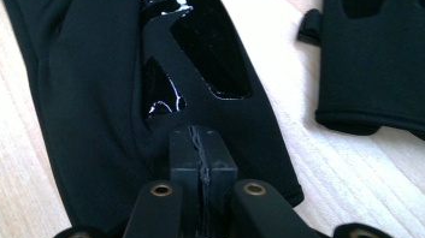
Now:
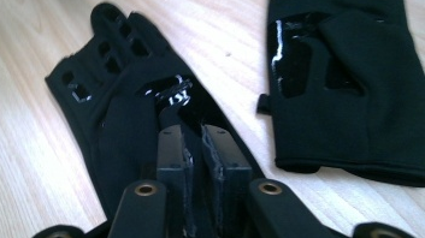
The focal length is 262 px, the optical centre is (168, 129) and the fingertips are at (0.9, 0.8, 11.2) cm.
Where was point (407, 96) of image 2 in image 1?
out of view
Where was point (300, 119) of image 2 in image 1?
[366, 53]
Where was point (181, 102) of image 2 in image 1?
[179, 13]
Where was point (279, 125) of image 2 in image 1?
[331, 61]
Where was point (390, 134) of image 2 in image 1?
out of view
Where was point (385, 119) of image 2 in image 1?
out of view
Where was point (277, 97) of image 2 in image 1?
[335, 17]
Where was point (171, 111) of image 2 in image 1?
[163, 23]
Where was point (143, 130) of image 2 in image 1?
[117, 46]
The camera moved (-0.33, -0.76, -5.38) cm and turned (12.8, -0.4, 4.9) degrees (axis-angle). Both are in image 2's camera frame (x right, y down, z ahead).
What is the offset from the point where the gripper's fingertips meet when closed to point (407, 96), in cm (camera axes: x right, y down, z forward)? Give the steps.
Match in image 1: out of view, so can't triangulate
Depth by eye ≈ 16.1 cm
Right of the camera = (x - centre x) * depth / focal length = (407 - 168) * 16.1 / 262 = 14.7 cm
Down from the camera = (y - centre y) * depth / focal length = (96 - 129) * 16.1 / 262 = -2.0 cm
Offset = (right, down, depth) - fingertips = (14.7, -2.0, 16.1) - (0.9, 0.8, 11.2) = (13.8, -2.8, 4.9) cm
Between the fingers? no
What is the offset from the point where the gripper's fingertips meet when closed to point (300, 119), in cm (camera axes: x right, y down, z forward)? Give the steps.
Match in image 1: (366, 53)
Lens distortion: small
Corrected for the turn = (366, 53) rotated by (-12.8, 0.4, -4.9) degrees = (355, 97)
Shift in x = 355 - 300 = 55 px
Pixels from centre = 355 - 168 = 187 px
Depth = (focal length * move right - pixels from centre * move ahead) / shift = (262 * (-0.33) - 187 * (-5.38)) / 55 = (-86.46 - (-1006.06)) / 55 = 919.6 / 55 = 16.7 cm
Right of the camera = (x - centre x) * depth / focal length = (300 - 168) * 16.7 / 262 = 8.4 cm
Down from the camera = (y - centre y) * depth / focal length = (119 - 129) * 16.7 / 262 = -0.6 cm
Offset = (right, down, depth) - fingertips = (8.4, -0.6, 16.7) - (0.9, 0.8, 11.2) = (7.5, -1.4, 5.5) cm
Between the fingers? no
